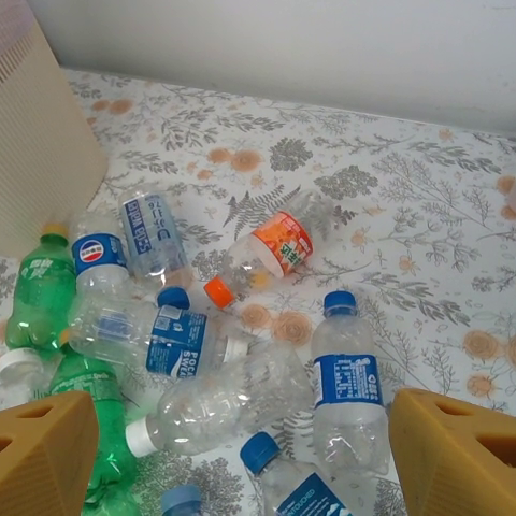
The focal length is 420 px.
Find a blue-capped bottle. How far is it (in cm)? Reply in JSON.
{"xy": [350, 419], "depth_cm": 32.1}
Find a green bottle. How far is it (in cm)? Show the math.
Position in the image: (44, 287)
Endpoints: (16, 283), (73, 296)
Size in pixels = sqrt((73 - 16)^2 + (296 - 283)^2) = 58 px
Real size: about 6.1 cm
Distance from the camera = focal length * real size / size in pixels = 420 * 6.1 / 58 = 44.2 cm
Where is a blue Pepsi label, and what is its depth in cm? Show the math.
Position in the image: (348, 376)
Endpoints: (317, 380), (379, 378)
Size in pixels = sqrt((379 - 317)^2 + (380 - 378)^2) = 62 px
Real size: about 4.9 cm
Distance from the camera = focal length * real size / size in pixels = 420 * 4.9 / 62 = 33.2 cm
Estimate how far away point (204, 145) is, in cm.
60.5
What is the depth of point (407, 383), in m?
0.382
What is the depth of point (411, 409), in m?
0.084
